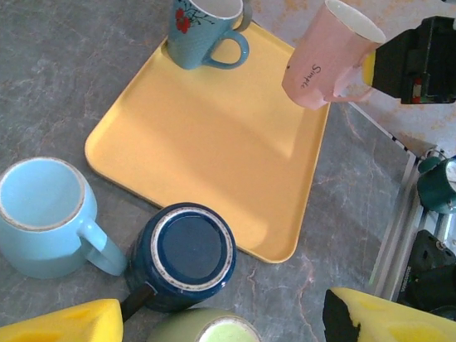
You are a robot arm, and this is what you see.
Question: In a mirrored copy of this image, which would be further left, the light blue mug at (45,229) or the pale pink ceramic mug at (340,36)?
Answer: the pale pink ceramic mug

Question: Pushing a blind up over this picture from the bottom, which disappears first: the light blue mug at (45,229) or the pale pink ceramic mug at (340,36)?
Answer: the light blue mug

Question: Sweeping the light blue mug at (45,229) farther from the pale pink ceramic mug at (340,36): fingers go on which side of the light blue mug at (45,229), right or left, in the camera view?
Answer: right

